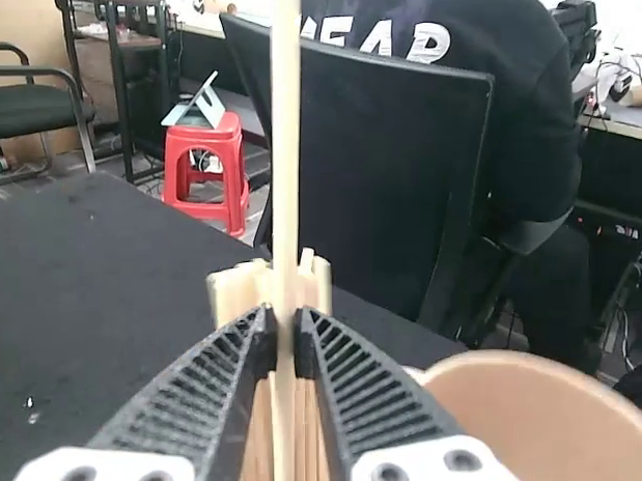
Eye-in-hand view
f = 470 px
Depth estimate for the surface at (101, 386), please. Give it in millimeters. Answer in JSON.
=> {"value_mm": 347}
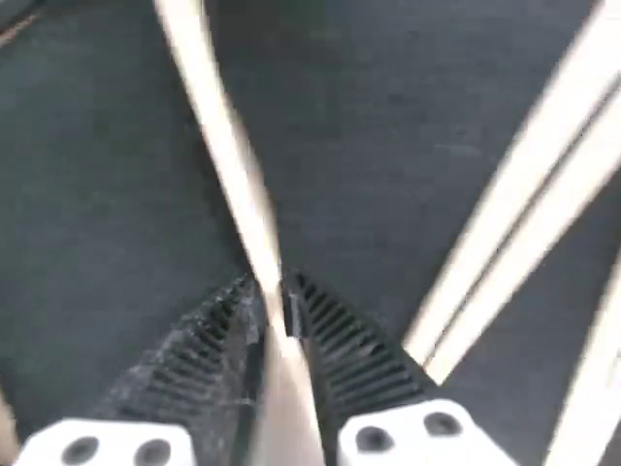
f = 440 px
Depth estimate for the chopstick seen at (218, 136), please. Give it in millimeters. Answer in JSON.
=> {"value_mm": 105}
